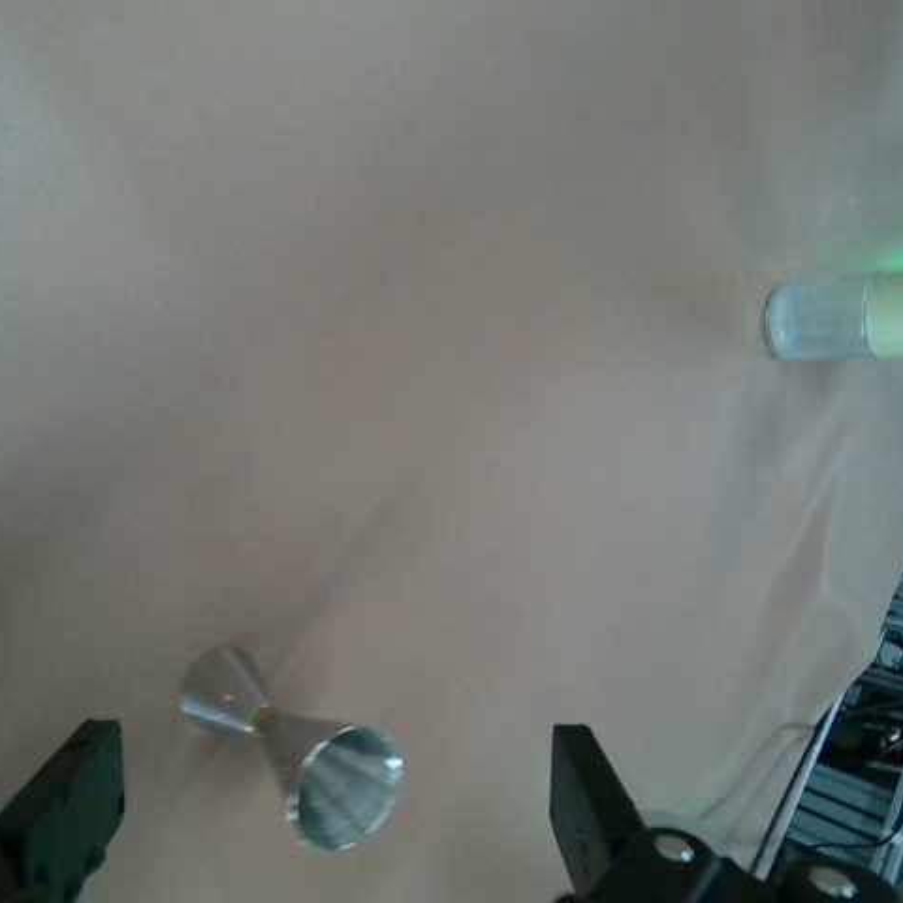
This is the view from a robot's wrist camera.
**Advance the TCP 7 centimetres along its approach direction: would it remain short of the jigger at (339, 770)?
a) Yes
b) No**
a) Yes

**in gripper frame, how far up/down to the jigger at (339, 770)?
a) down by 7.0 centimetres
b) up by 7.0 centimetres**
a) down by 7.0 centimetres

